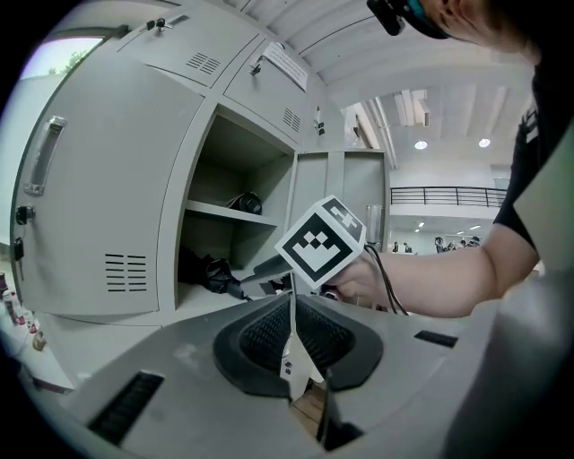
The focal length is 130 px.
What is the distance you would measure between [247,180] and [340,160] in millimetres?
452

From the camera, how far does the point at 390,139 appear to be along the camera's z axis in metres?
3.96

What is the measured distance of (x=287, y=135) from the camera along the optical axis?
0.35m

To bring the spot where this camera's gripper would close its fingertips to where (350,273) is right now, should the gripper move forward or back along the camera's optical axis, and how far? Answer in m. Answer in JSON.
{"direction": "forward", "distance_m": 0.042}

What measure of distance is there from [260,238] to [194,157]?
33.2 cm

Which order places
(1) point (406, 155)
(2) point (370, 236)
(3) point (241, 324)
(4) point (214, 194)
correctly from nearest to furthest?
(3) point (241, 324) < (2) point (370, 236) < (4) point (214, 194) < (1) point (406, 155)

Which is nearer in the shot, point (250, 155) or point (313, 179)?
point (313, 179)

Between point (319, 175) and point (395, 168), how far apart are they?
23.791 ft

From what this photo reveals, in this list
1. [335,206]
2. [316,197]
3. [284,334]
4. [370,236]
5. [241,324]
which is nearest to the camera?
[241,324]

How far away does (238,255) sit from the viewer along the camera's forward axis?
1.946 ft

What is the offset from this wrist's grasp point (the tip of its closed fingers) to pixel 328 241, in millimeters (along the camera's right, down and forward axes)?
(30, -41, 15)

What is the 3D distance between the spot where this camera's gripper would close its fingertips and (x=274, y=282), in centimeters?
8.5

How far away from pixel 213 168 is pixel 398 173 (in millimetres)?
7241

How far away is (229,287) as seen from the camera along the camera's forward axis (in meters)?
0.29

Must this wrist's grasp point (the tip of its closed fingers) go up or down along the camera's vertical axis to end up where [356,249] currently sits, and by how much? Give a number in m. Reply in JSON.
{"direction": "up", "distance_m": 0.034}

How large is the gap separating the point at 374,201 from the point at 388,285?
235 mm

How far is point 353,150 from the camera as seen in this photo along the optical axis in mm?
309

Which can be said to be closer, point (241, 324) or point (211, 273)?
point (241, 324)

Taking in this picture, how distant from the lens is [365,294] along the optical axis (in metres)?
0.15

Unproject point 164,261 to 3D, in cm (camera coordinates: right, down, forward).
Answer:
(-20.7, 5.4, 17.6)

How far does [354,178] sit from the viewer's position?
316 mm

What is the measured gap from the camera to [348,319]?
0.06m

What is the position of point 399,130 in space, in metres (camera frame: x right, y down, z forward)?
(4.121, -3.685, 3.530)

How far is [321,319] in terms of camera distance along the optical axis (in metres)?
0.07

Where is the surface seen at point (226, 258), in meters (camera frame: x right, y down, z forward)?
(-0.317, 0.151, 0.642)

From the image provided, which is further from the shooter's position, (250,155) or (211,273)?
(250,155)

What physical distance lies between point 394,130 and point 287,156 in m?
6.17
